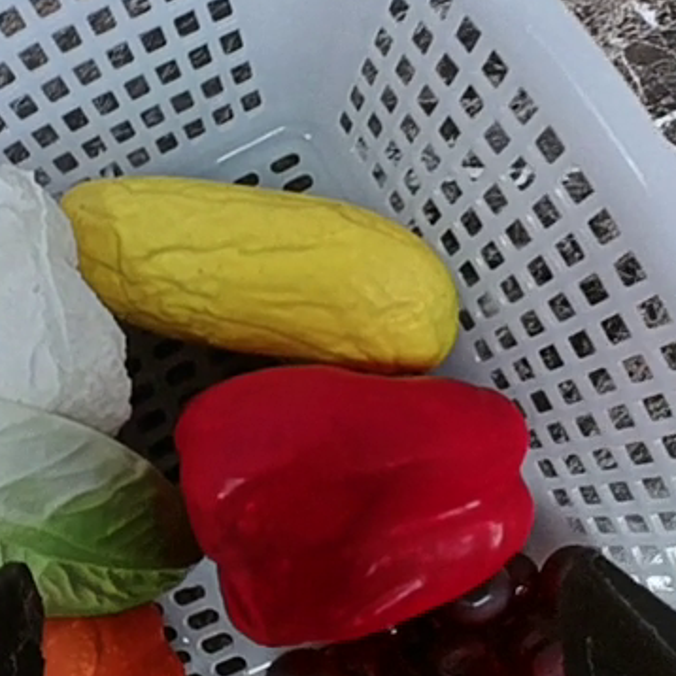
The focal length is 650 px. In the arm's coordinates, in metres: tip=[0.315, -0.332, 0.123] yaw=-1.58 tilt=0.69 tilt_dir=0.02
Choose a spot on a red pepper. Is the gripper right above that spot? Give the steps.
Red pepper: at (355, 501)
Where the gripper would land: (307, 557)
Error right in the image ≈ 0.011 m
Error up in the image ≈ 0.011 m
Image right, in the arm's axes = (cos(yaw), sin(yaw)) = (cos(-1.58), sin(-1.58)) = (-0.009, -1.000)
Image up, in the arm's axes = (-sin(yaw), cos(yaw)) = (1.000, -0.009)
Move = error right × image right + error up × image up = 0.011 × (-0.009, -1.000) + 0.011 × (1.000, -0.009) = (0.011, -0.011) m
Goal = tip + move = (0.315, -0.332) + (0.011, -0.011) = (0.326, -0.343) m
Length of the move = √(0.011² + (-0.011)²) = 0.016 m
Lined up (within 0.02 m)? 0.016 < 0.02, so yes
